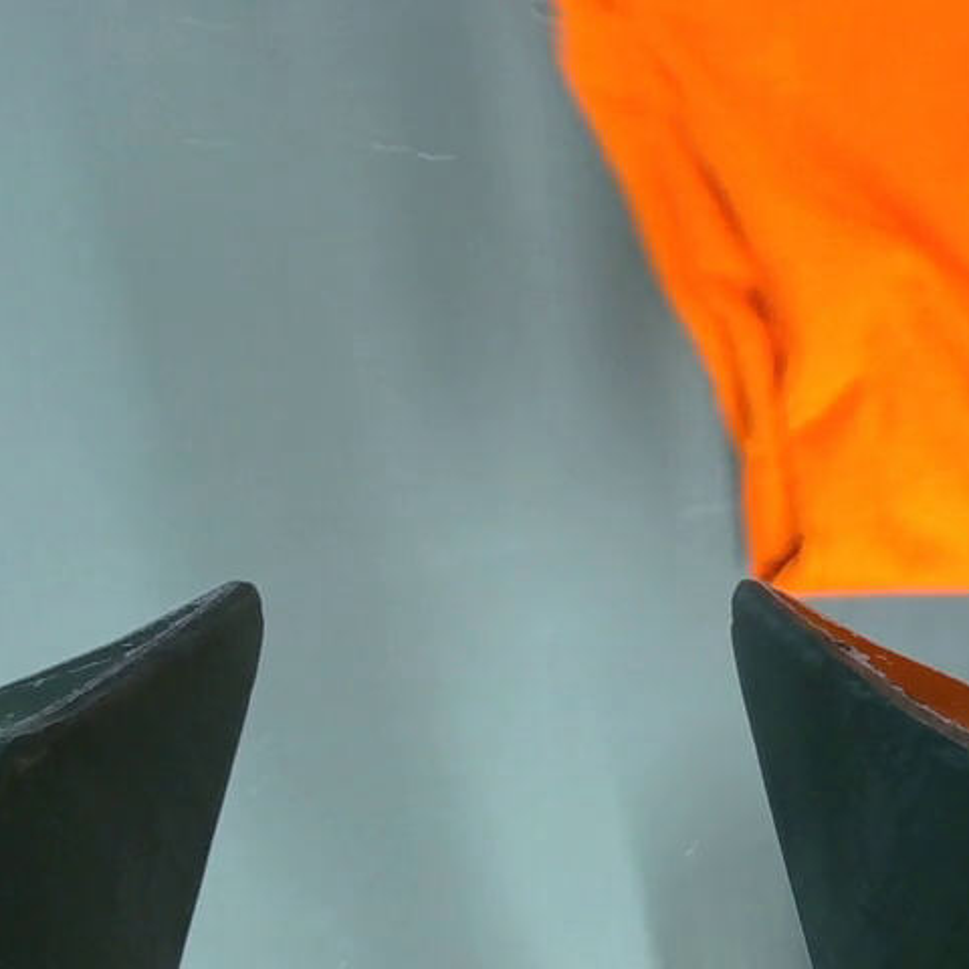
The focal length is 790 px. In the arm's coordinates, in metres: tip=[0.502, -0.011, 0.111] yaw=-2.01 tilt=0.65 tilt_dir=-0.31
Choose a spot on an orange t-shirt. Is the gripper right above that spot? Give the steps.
Orange t-shirt: pixel (919, 263)
Spot straight below the gripper: (527, 493)
Error right in the picture ≈ 0.100 m
Error up in the picture ≈ 0.066 m
Picture right, in the arm's axes = (cos(yaw), sin(yaw)) = (cos(-2.01), sin(-2.01)) = (-0.425, -0.905)
Picture up, in the arm's axes = (-sin(yaw), cos(yaw)) = (0.905, -0.425)
Move = error right · picture right + error up · picture up = 0.100 · (-0.425, -0.905) + 0.066 · (0.905, -0.425) = (0.017, -0.119) m
Goal = tip + move = (0.502, -0.011) + (0.017, -0.119) = (0.519, -0.130) m
Distance to move = √(0.017² + (-0.119)²) = 0.120 m
Lined up (within 0.02 m)? 0.120 ≥ 0.02, so no
